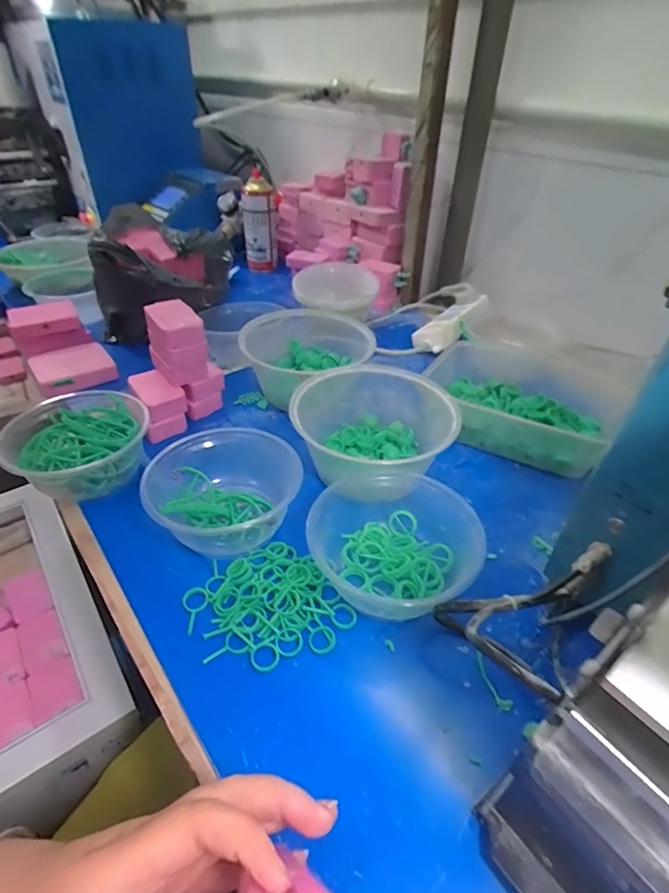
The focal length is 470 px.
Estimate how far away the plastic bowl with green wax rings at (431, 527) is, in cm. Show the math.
Edge pixels: (308, 547), (486, 547)
Real size: about 15.1 cm
Apparent size = 486 - 308 = 178 px
Distance = focal length * real size / apparent size = 470 * 15.1 / 178 = 39.9 cm
